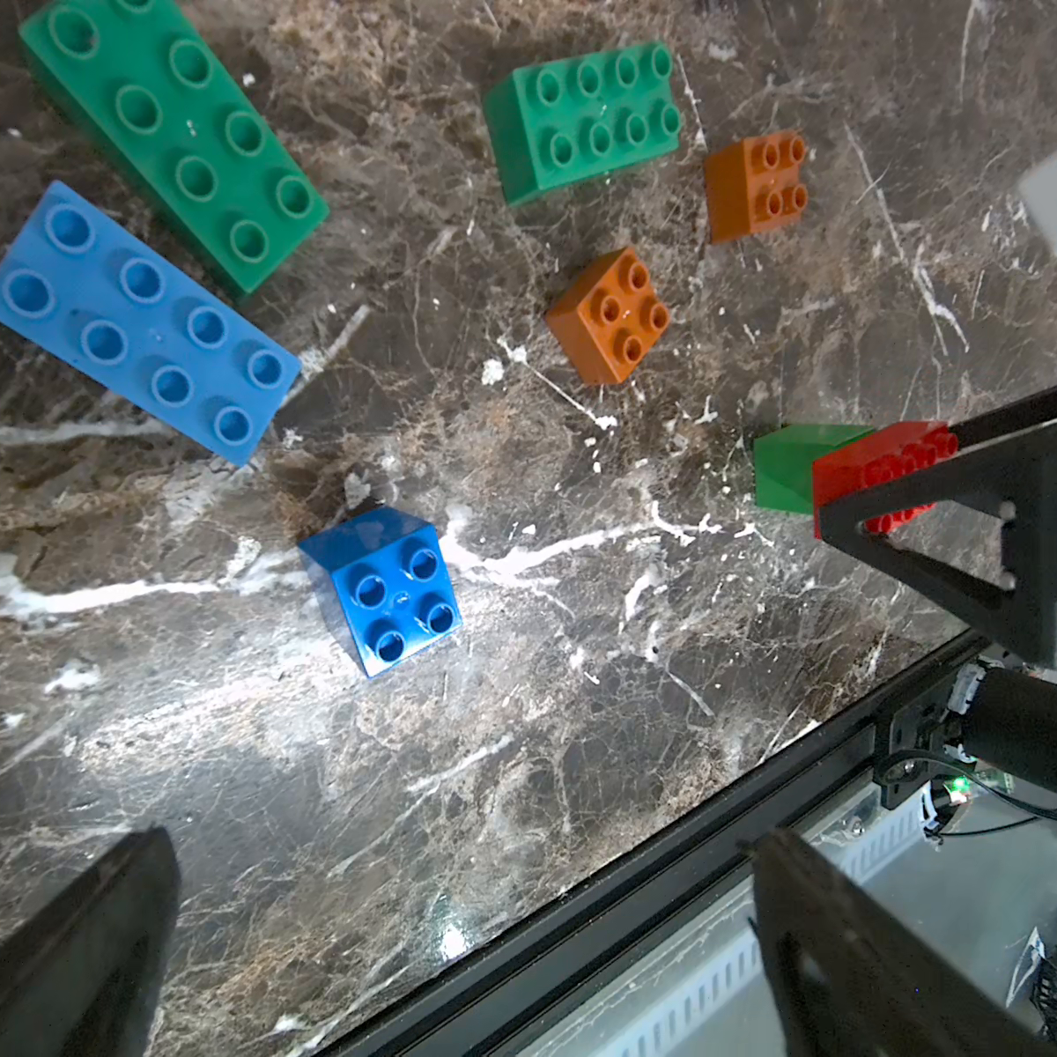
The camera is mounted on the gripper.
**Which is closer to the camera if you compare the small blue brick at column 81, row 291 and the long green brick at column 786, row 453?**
the small blue brick

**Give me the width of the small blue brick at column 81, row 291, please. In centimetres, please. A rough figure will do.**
3 cm

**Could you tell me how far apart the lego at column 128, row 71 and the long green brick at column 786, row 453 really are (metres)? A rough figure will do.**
0.27 m

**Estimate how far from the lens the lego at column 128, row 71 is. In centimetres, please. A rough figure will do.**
13 cm

